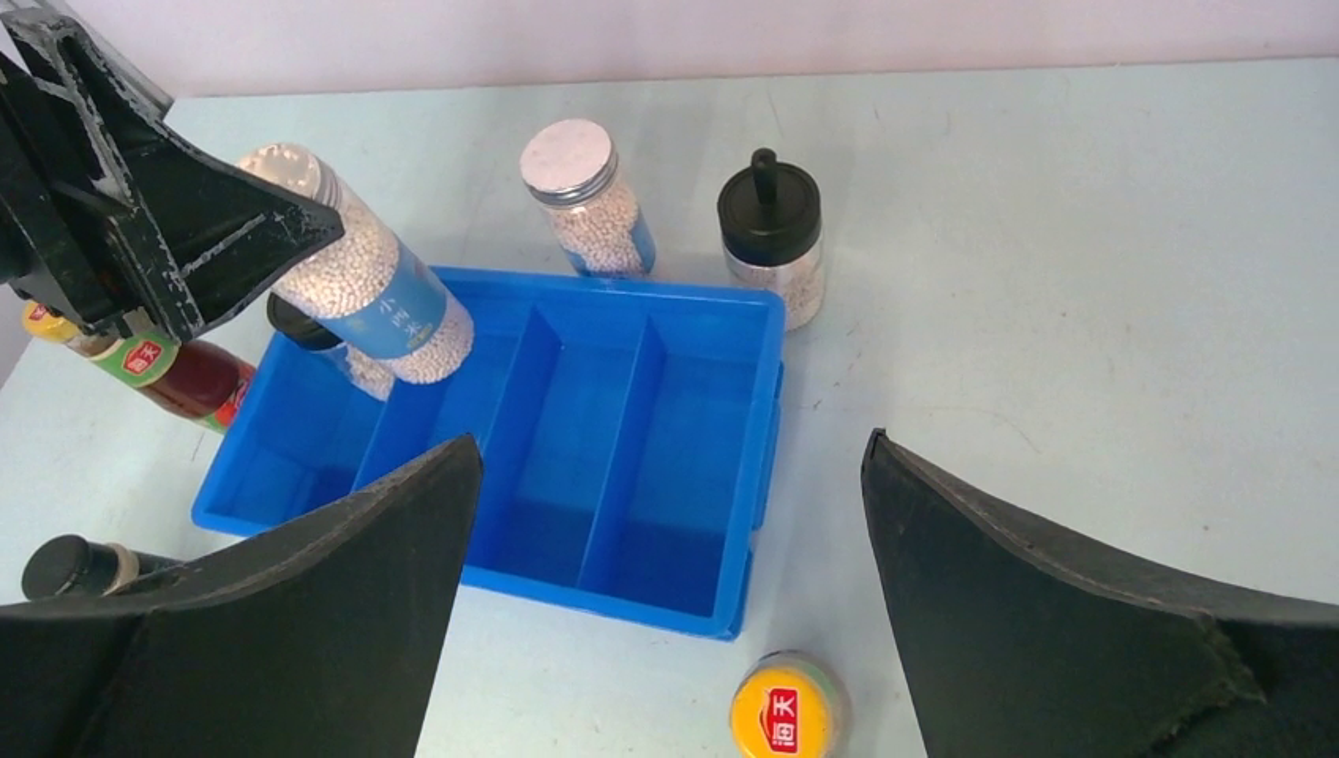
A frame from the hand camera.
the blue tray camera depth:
18.0 inches.
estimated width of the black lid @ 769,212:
2.6 inches.
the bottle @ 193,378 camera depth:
17.2 inches.
